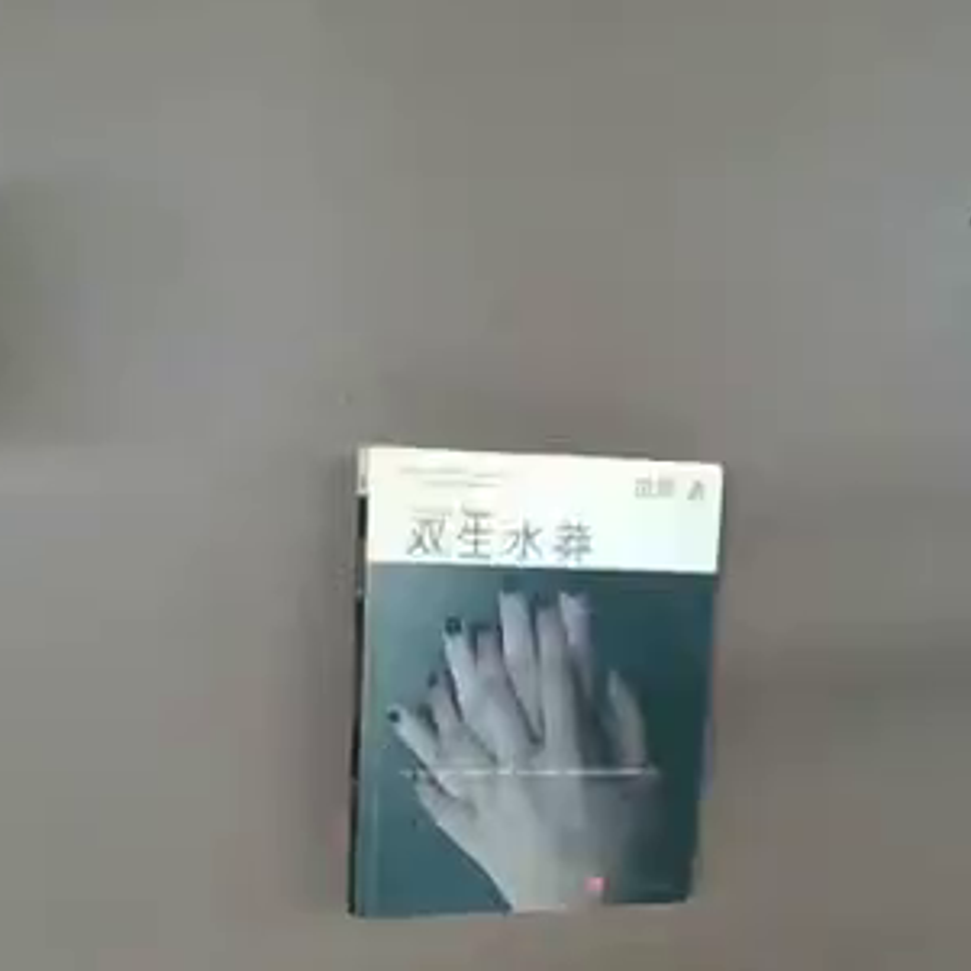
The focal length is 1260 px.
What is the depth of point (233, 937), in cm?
60.8
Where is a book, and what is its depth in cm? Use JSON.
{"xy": [537, 601], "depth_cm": 56.7}
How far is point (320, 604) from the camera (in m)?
0.59
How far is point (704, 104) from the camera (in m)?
0.56
